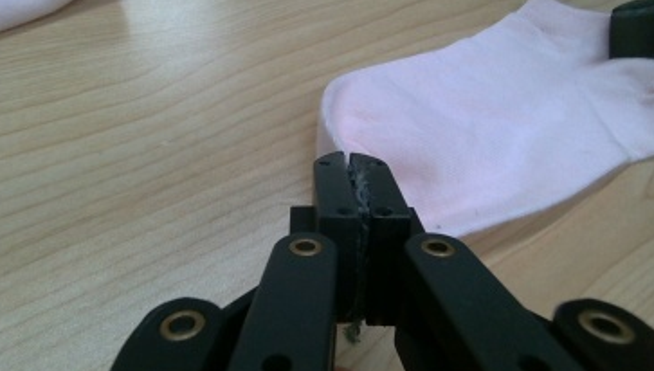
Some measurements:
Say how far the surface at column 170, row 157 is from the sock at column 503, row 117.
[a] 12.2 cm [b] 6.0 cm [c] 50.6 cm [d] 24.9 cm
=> a
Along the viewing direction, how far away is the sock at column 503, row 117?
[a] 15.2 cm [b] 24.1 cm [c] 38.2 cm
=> a
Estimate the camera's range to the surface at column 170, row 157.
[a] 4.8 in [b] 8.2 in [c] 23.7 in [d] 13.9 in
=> a
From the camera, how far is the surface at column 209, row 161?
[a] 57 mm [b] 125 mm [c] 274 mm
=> b
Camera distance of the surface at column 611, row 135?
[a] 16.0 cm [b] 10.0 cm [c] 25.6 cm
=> a
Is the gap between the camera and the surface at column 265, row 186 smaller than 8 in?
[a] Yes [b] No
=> a
